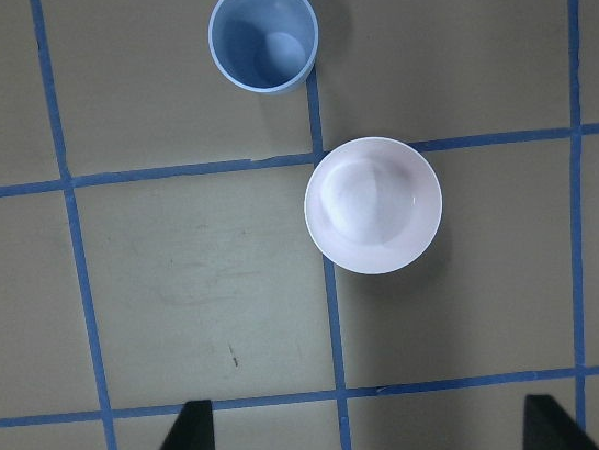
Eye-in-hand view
**Question:** Distance, please: fingertips to the blue tape lines at pixel (75, 236).
**Answer:** ~0.422 meters.

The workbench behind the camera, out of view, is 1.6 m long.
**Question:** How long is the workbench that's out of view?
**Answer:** 1.6 m

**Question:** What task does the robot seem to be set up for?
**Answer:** Probably moving tableware around

**Question:** What move in the plane at right angles to the fingers makes the tool tip face the blue cup at pixel (262, 34) head-on?
**Answer:** Left: 0.069 meters, up: 0.198 meters.

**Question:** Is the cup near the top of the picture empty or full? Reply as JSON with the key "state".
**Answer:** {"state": "empty"}

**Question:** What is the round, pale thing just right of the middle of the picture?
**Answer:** A plate or shallow dish

**Question:** What move in the plane at right angles to the fingers makes the tool tip face the point at pixel (372, 204) head-on?
**Answer:** Right: 0.032 meters, up: 0.043 meters.

